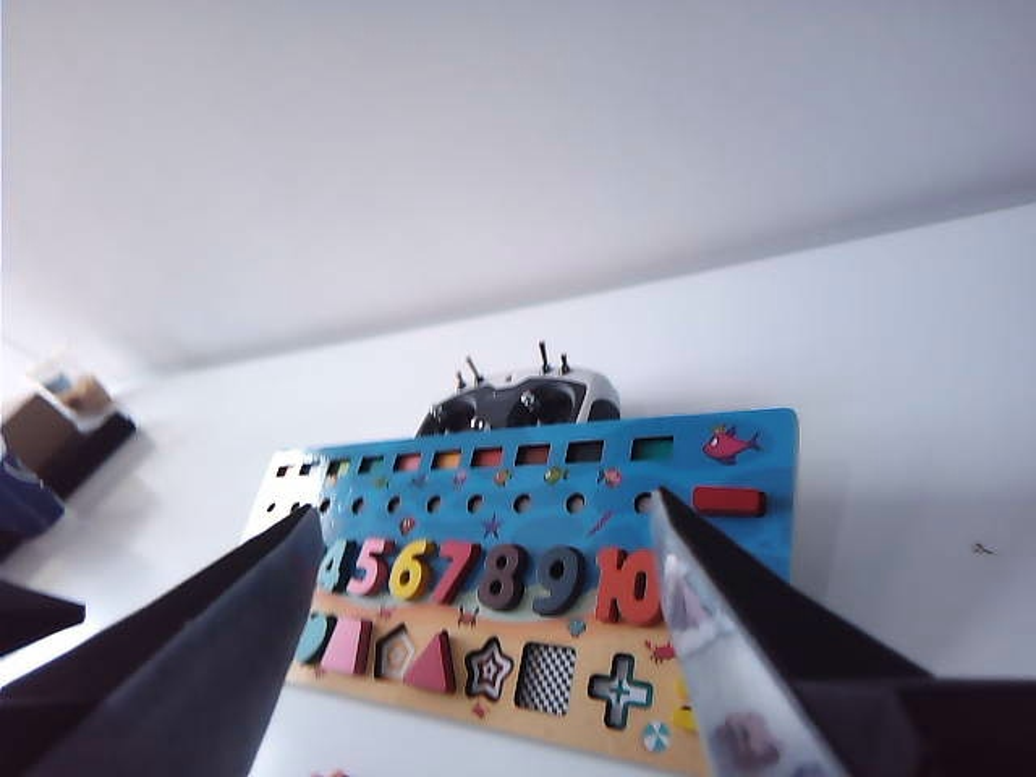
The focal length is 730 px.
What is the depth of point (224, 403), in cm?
95.6
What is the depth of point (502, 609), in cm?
41.5
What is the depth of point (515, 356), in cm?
70.2
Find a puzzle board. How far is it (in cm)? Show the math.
Pixel: (488, 591)
Edges: (520, 428), (540, 739)
Size in pixels = sqrt((540 - 520)^2 + (739 - 428)^2) = 312 px
Real size: about 18.2 cm
Depth = focal length * real size / size in pixels = 730 * 18.2 / 312 = 42.6 cm
